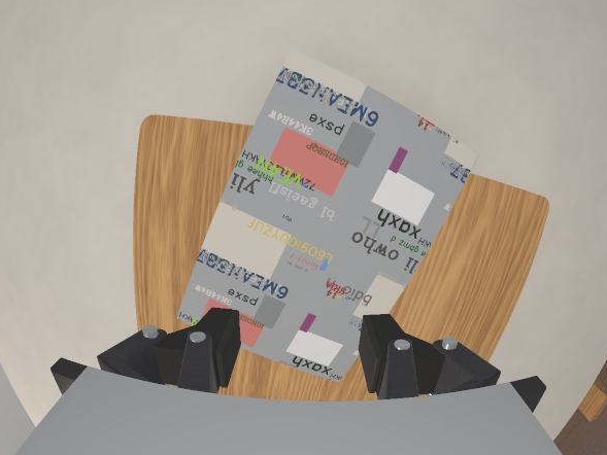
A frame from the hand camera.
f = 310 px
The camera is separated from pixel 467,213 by 0.21 m.
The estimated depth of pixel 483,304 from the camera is 0.24 m.
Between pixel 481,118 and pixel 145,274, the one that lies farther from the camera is pixel 145,274.
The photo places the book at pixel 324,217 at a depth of 0.19 m.
